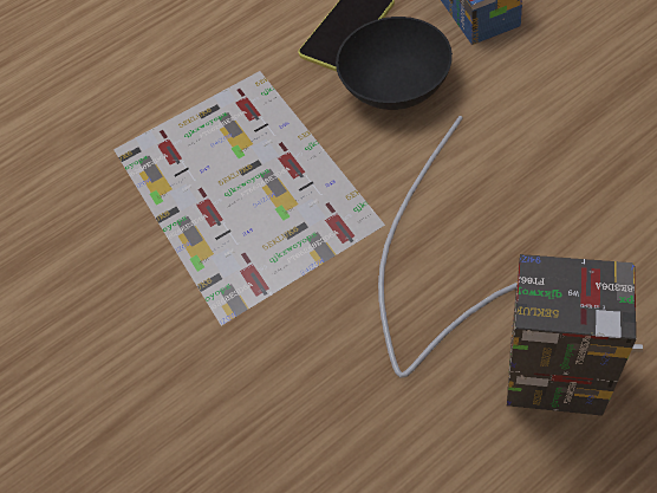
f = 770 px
The phone at (x=343, y=23) — depth?
Options: 34.7 cm | 102.9 cm | 71.6 cm | 49.8 cm
102.9 cm
How far is the bowl at (x=394, y=62) from me, looking through this camera?
Options: 98.4 cm | 46.6 cm
98.4 cm
Work out how far the spot at pixel (x=254, y=261) is from the camera's viewpoint.
Options: 56.2 cm | 86.9 cm
86.9 cm
